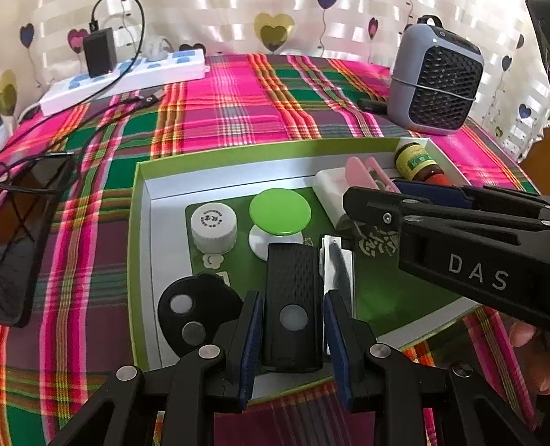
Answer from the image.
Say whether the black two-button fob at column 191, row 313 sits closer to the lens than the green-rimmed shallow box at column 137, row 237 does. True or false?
true
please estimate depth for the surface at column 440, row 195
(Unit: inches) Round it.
I'd estimate 5 in.
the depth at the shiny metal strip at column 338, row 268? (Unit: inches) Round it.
I'd say 6 in.
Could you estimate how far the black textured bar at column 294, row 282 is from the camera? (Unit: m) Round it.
Its depth is about 0.13 m.
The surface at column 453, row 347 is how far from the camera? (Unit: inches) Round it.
5 in.
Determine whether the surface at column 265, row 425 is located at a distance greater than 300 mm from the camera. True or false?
false
